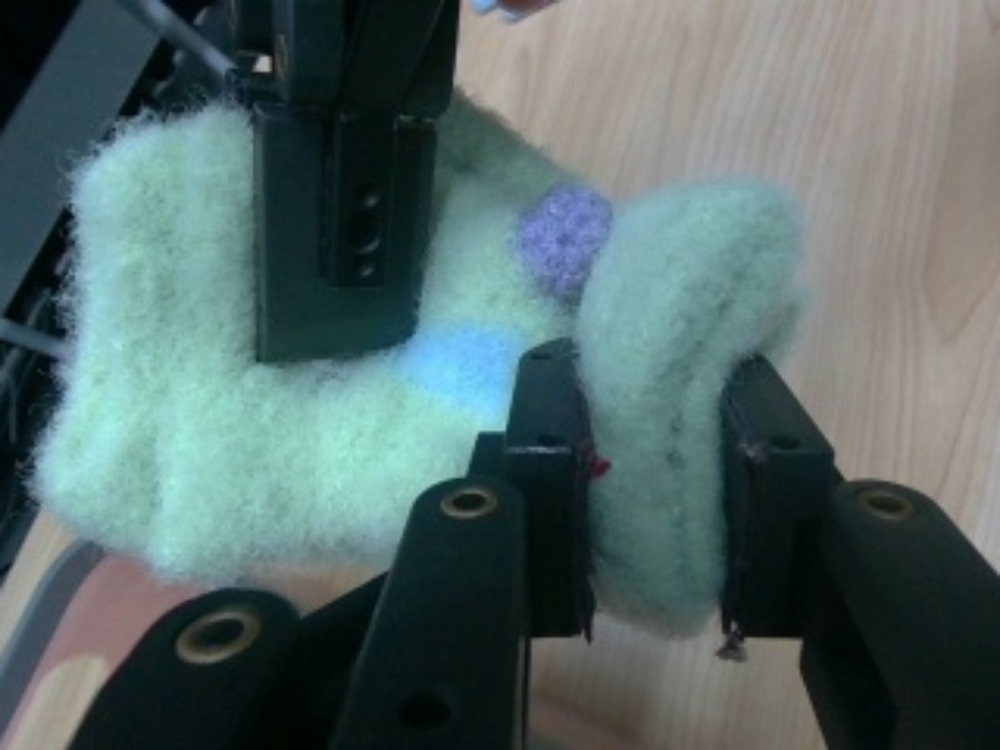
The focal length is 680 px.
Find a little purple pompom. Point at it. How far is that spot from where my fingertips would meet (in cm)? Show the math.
Where the fingertips would meet: pixel (632, 420), depth ≈ 11.4 cm
Little purple pompom: pixel (564, 232), depth ≈ 9.0 cm
Forward = object depth - fingertip depth = 9.0 - 11.4 = -2.4 cm
Right of the fingertips ≈ -1.1 cm
Down from the fingertips ≈ -2.6 cm
Total distance = sqrt(forward^2 + right^2 + down^2) = sqrt((-2.4)^2 + (-1.1)^2 + (-2.6)^2) = 3.7 cm
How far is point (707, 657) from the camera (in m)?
0.217
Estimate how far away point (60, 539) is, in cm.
39.7
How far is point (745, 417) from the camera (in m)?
0.078
